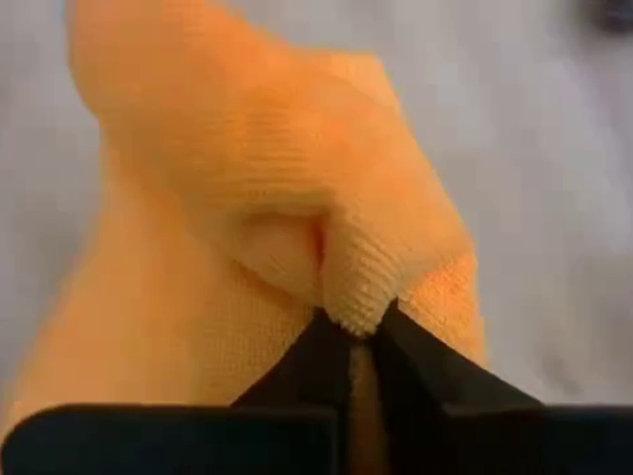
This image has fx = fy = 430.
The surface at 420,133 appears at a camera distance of 24.6 cm.
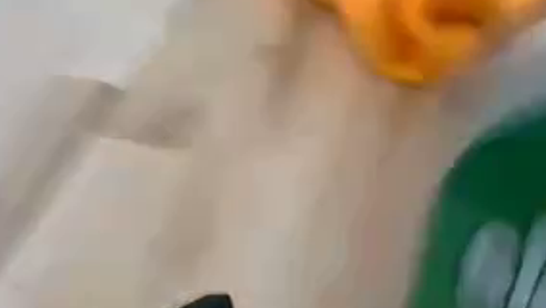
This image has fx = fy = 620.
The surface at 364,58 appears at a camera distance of 32.1 cm.
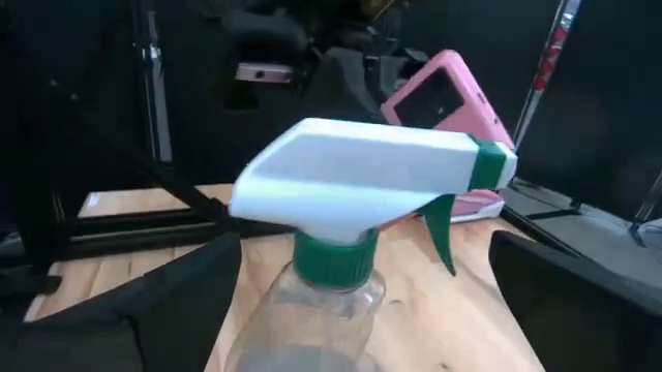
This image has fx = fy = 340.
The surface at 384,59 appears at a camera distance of 23.8 cm.
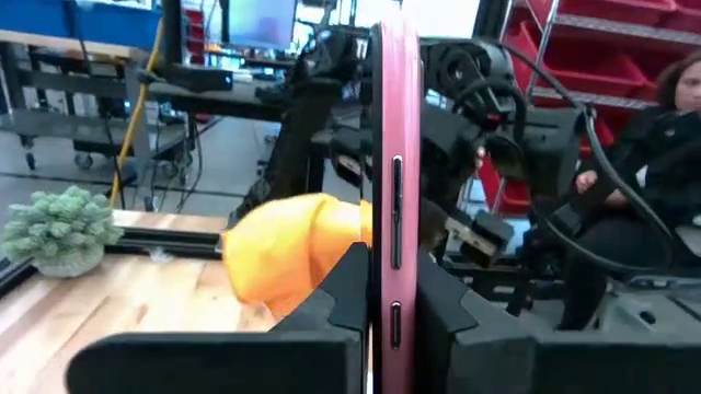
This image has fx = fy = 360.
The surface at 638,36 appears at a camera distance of 186.4 cm.
